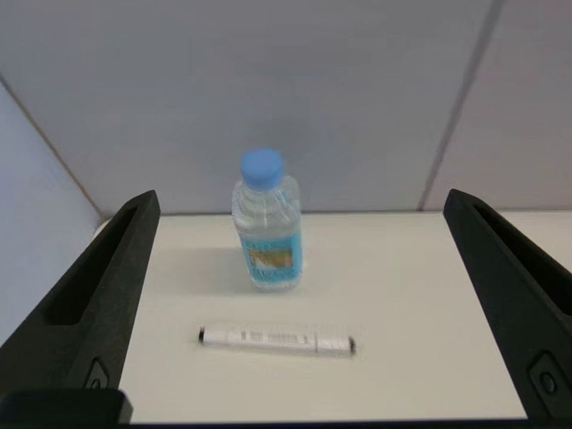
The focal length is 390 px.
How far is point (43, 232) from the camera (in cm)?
39.9
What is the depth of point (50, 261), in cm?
40.6
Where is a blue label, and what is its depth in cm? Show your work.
Position in the image: (273, 255)
Opposite edges: (246, 261), (301, 256)
Size in the image = sqrt((301 - 246)**2 + (261 - 256)**2) = 55 px
Physical size ~ 5.3 cm
Depth = focal length * physical size / size in the image = 390 * 5.3 / 55 = 37.6 cm
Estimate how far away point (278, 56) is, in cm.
31.5
